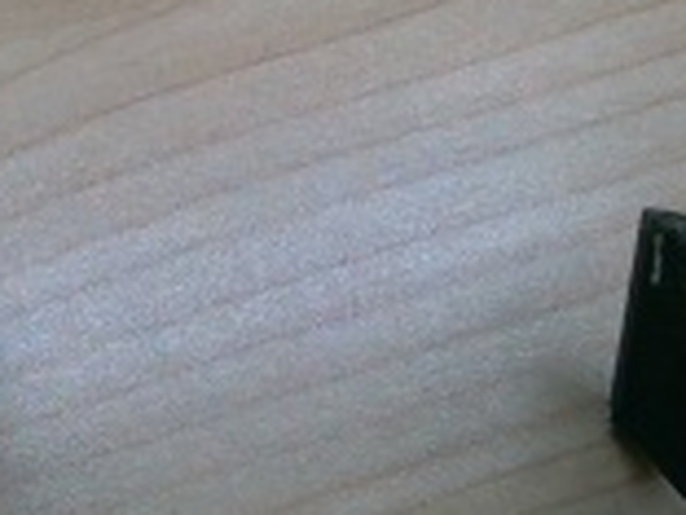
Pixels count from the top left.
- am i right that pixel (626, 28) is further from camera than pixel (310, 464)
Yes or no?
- Yes.
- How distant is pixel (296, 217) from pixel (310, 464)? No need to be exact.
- 3 cm.
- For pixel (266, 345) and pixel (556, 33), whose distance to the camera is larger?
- Pixel (556, 33).
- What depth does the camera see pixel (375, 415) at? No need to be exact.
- 11 cm.
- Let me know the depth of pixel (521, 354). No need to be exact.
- 11 cm.
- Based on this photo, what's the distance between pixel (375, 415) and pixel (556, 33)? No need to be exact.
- 6 cm.
